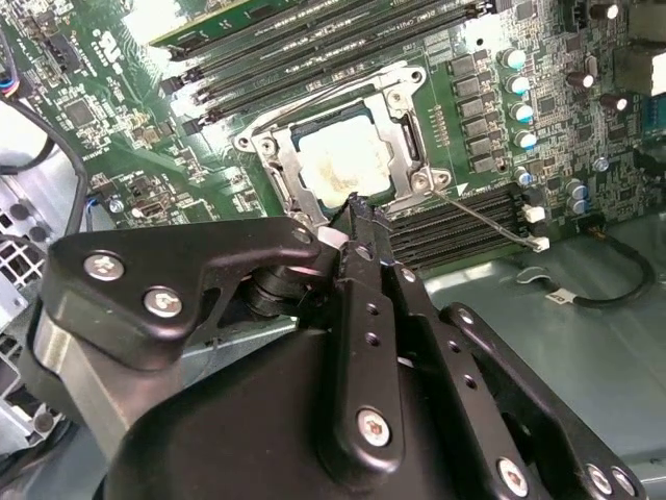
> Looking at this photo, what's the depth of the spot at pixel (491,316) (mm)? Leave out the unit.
223
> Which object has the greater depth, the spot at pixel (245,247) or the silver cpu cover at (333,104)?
silver cpu cover at (333,104)
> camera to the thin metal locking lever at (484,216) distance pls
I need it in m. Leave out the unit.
0.23
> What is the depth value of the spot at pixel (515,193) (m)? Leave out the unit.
0.22
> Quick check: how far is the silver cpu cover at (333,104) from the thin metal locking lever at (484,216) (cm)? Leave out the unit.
11
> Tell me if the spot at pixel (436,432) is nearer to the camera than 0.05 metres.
no
